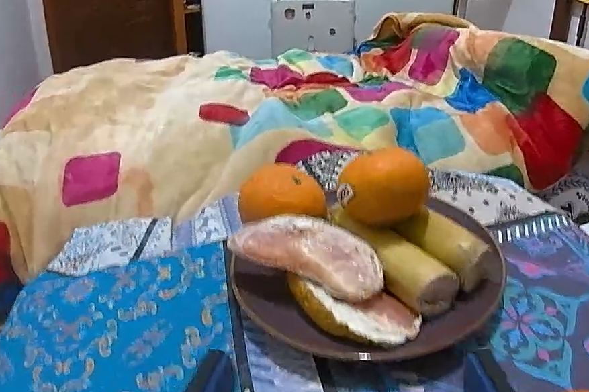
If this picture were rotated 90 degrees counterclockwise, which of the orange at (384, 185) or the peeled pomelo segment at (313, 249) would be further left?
the orange
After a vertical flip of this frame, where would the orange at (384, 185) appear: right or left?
right
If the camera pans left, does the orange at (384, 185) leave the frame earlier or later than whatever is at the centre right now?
earlier
